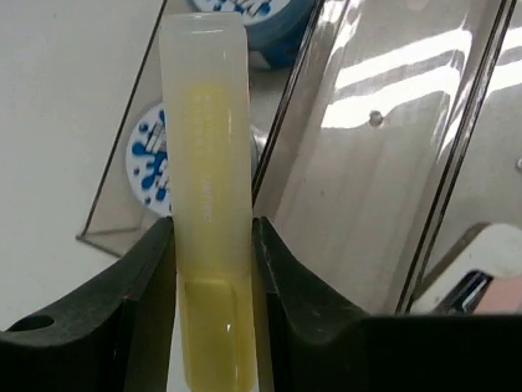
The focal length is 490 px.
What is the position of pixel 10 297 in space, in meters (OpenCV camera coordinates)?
(-0.171, 0.070, 0.330)

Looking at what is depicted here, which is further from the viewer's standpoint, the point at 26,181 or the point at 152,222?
the point at 26,181

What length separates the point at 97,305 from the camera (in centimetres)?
8.3

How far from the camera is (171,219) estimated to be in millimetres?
140

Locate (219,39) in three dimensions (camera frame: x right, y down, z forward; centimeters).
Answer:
(-1.1, -4.1, 12.5)

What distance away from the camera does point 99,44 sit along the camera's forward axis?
32.5 centimetres

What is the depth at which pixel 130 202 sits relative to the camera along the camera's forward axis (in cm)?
31.5

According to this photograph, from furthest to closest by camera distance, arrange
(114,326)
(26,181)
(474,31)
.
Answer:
(26,181) > (474,31) > (114,326)

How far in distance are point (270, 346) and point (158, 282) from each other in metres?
0.03

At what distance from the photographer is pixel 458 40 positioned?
0.27 metres

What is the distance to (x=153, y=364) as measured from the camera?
0.10 meters

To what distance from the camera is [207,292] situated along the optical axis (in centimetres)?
14.1

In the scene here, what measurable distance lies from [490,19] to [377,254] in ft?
0.47

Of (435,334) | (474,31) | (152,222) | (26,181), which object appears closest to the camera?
(435,334)

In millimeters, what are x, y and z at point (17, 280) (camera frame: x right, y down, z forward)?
(-166, 58, 330)

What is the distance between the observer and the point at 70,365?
2.01 inches

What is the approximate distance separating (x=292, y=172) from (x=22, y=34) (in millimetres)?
222

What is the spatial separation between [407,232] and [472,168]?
0.160 feet

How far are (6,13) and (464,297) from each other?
352mm

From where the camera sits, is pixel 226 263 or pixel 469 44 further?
pixel 469 44

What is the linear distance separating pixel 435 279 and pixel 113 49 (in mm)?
244

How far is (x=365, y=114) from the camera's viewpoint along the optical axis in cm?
28.3

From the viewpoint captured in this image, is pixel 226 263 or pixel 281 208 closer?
pixel 226 263
